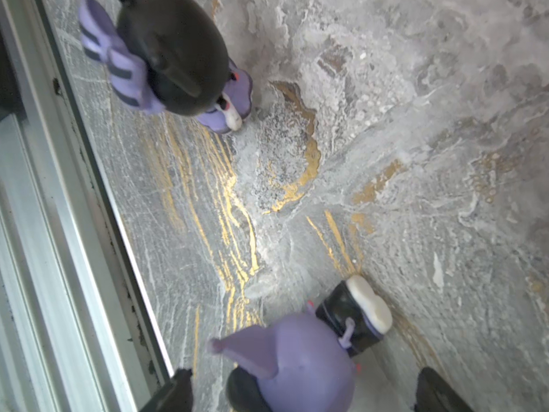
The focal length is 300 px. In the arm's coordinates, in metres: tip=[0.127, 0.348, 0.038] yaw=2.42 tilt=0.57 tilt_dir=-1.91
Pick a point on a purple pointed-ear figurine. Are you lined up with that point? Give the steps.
Purple pointed-ear figurine: at (290, 383)
Spot straight below the gripper: (309, 386)
Error right in the image ≈ -0.003 m
Error up in the image ≈ 0.005 m
Image right, in the arm's axes = (cos(yaw), sin(yaw)) = (cos(2.42), sin(2.42)) = (-0.751, 0.661)
Image up, in the arm's axes = (-sin(yaw), cos(yaw)) = (-0.661, -0.751)
Move = error right · image right + error up · image up = -0.003 · (-0.751, 0.661) + 0.005 · (-0.661, -0.751) = (-0.001, -0.006) m
Target = tip + move = (0.127, 0.348) + (-0.001, -0.006) = (0.126, 0.342) m
Length of the move = √((-0.001)² + (-0.006)²) = 0.006 m
Lined up (within 0.02 m)? 0.006 < 0.02, so yes
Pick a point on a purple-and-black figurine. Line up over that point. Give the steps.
Purple-and-black figurine: at (163, 51)
Spot straight below the gripper: (309, 386)
Error right in the image ≈ -0.036 m
Error up in the image ≈ 0.092 m
Image right, in the arm's axes = (cos(yaw), sin(yaw)) = (cos(2.42), sin(2.42)) = (-0.751, 0.661)
Image up, in the arm's axes = (-sin(yaw), cos(yaw)) = (-0.661, -0.751)
Move = error right · image right + error up · image up = -0.036 · (-0.751, 0.661) + 0.092 · (-0.661, -0.751) = (-0.034, -0.093) m
Target = tip + move = (0.127, 0.348) + (-0.034, -0.093) = (0.093, 0.255) m
Length of the move = √((-0.034)² + (-0.093)²) = 0.099 m
Already lined up (within 0.02 m)? 0.099 ≥ 0.02, so no
